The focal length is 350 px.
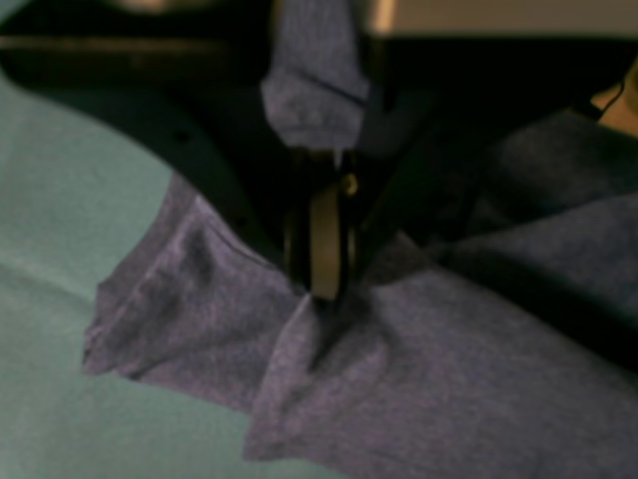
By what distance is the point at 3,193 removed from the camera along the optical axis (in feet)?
0.63

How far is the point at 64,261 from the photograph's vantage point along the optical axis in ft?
0.63

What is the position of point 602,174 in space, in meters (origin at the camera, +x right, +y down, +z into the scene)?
(0.138, -0.032, 0.179)

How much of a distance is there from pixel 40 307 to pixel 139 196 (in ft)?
0.26

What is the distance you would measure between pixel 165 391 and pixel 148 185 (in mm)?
109

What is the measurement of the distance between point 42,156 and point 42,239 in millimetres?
44

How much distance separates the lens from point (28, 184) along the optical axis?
192 millimetres

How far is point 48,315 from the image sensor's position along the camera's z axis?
191mm

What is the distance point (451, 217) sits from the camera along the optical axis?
0.19 meters

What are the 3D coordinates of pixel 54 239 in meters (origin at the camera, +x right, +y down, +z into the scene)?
(-0.141, 0.000, 0.191)

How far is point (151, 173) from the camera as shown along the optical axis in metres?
0.19

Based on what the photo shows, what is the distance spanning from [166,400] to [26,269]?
10.3cm

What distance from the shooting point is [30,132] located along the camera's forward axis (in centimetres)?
19.2

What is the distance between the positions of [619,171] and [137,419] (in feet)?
0.89

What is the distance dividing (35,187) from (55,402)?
115 millimetres

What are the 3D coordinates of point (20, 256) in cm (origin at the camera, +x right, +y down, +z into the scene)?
(-16.0, 0.9, 19.2)

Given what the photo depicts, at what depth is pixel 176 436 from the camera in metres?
0.19

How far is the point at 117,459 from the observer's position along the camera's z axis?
0.619ft
